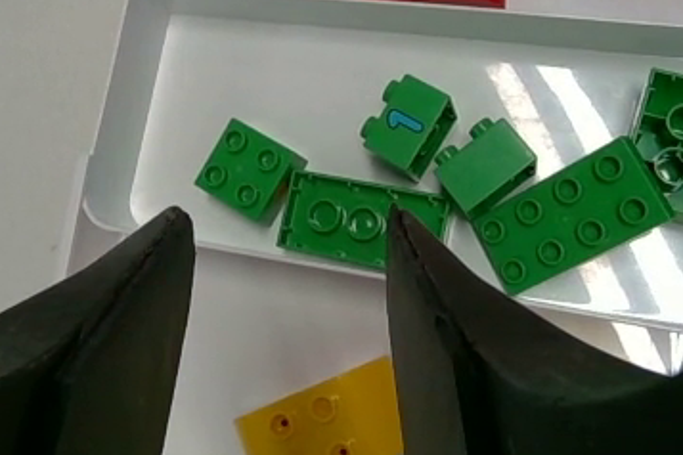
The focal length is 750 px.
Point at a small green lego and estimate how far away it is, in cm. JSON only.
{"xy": [249, 169], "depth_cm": 29.9}
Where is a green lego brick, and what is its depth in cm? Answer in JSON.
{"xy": [601, 203], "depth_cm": 25.2}
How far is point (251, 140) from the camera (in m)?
0.301
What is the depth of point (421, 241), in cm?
12.3
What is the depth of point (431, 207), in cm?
28.5
